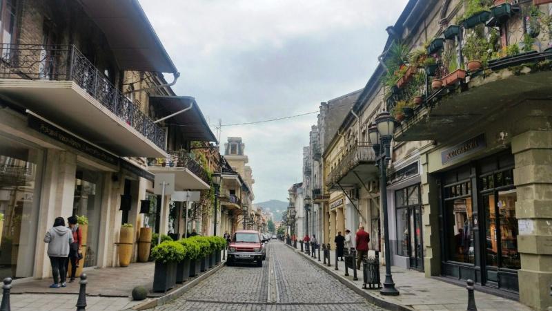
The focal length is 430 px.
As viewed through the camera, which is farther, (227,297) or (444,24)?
(444,24)

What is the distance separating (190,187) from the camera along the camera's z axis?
26609mm

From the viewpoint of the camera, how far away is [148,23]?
12.0 metres

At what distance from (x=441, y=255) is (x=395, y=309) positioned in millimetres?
5737

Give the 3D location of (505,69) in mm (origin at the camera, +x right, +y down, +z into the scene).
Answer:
(4078, -1527, 7730)

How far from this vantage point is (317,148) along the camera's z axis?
48188 mm

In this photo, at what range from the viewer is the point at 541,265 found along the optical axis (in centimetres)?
853

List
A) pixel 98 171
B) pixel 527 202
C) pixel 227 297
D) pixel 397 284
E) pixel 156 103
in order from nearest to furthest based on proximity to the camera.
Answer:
pixel 527 202, pixel 227 297, pixel 397 284, pixel 98 171, pixel 156 103

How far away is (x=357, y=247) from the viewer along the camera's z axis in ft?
54.9

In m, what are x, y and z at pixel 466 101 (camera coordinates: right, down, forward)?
(4.00, -1.14, 9.15)

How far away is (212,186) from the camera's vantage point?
97.1 ft

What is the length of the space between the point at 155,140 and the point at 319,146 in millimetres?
31746

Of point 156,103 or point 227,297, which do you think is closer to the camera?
point 227,297

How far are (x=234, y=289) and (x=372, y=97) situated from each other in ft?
44.0

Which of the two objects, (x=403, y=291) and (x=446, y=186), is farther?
(x=446, y=186)

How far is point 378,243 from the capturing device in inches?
860

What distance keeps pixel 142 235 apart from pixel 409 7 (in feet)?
46.0

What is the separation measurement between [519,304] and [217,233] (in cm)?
3766

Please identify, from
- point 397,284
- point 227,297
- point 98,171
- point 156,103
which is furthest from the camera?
point 156,103

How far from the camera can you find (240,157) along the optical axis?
79312 mm

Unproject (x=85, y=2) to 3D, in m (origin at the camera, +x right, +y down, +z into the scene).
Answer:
(-5.15, -4.14, 11.77)

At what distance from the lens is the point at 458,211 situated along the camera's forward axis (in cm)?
1319

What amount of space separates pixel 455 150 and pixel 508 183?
2337 millimetres
